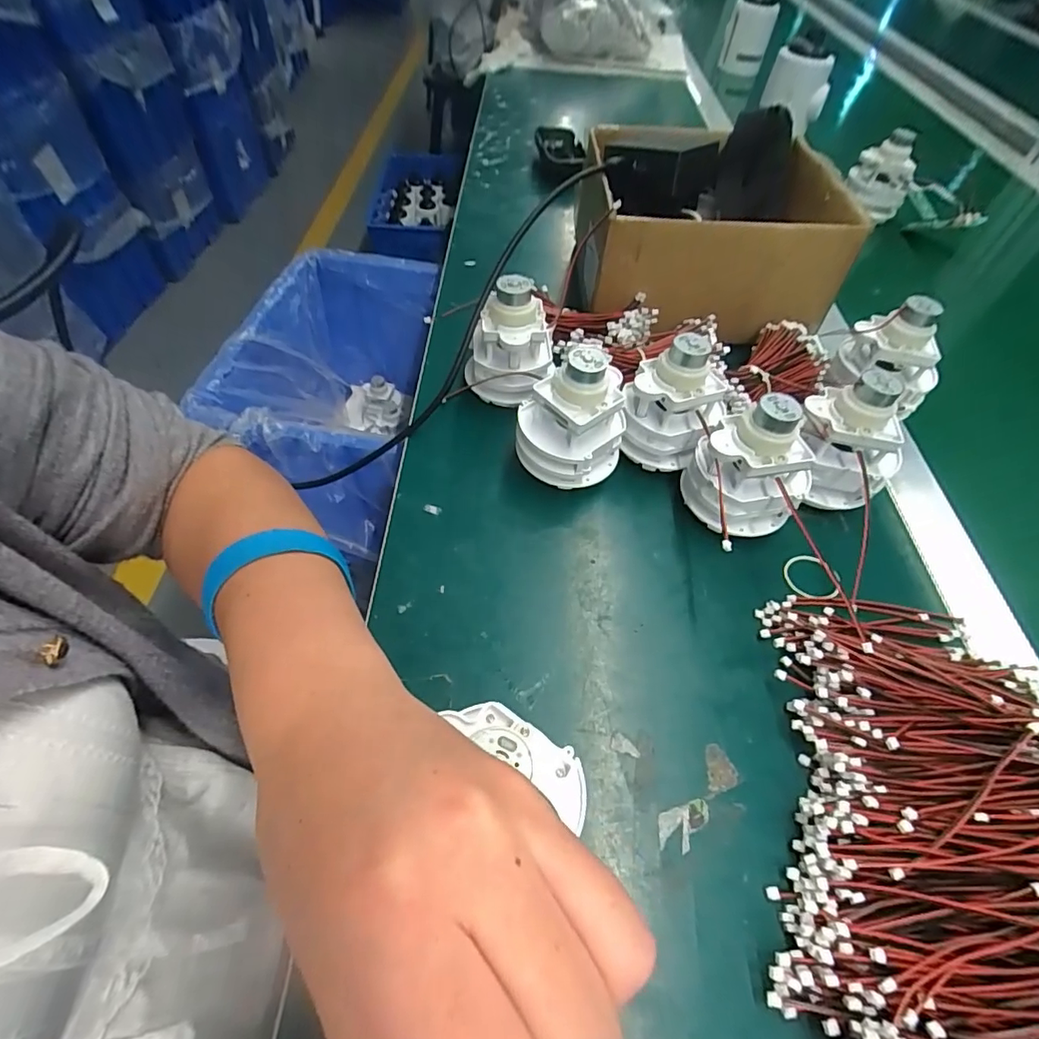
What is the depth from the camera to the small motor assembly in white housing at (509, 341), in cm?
38.6
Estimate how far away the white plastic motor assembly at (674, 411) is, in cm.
35.1
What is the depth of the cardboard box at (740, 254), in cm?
46.2
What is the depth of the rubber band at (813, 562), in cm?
32.4
